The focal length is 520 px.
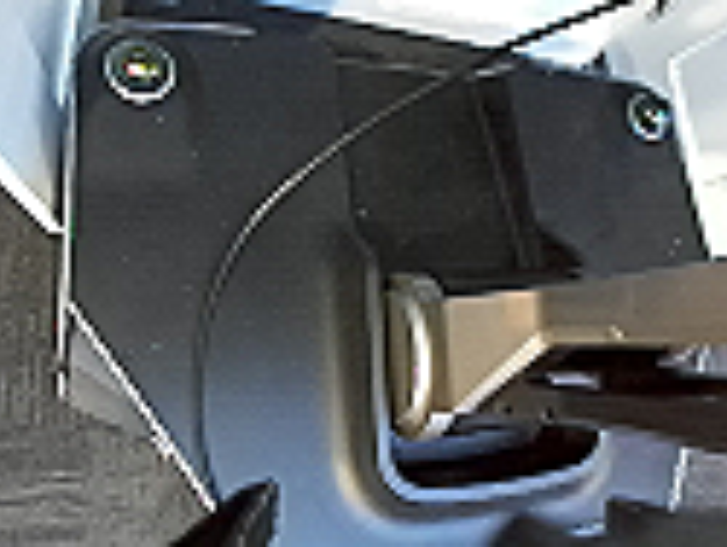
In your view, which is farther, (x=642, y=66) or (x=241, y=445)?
(x=642, y=66)

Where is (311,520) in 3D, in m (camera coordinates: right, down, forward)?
(-0.039, 0.183, 0.378)

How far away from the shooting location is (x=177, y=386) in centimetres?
37.2

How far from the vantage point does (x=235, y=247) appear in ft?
1.33

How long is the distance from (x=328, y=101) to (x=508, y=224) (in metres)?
0.22

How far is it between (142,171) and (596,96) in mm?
494

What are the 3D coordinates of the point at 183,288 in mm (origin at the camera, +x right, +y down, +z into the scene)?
(-137, 11, 392)

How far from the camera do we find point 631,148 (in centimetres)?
60.0

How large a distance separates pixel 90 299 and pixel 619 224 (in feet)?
1.69

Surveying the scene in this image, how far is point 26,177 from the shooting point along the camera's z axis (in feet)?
1.18

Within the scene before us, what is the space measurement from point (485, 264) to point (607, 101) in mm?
259

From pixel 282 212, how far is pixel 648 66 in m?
0.70

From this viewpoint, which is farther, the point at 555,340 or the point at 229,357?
the point at 229,357

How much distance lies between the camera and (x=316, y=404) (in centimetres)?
40.1

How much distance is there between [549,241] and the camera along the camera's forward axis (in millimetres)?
527

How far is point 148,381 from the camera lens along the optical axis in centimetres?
36.6

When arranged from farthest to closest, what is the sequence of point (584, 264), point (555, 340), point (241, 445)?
1. point (584, 264)
2. point (241, 445)
3. point (555, 340)

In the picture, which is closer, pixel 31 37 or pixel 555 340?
pixel 555 340

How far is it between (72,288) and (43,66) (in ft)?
0.59

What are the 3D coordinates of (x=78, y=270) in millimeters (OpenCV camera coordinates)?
(-207, -2, 370)

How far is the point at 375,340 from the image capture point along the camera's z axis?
39.4 cm

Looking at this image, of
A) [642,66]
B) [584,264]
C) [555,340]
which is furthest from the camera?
[642,66]

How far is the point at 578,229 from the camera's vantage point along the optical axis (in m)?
0.54
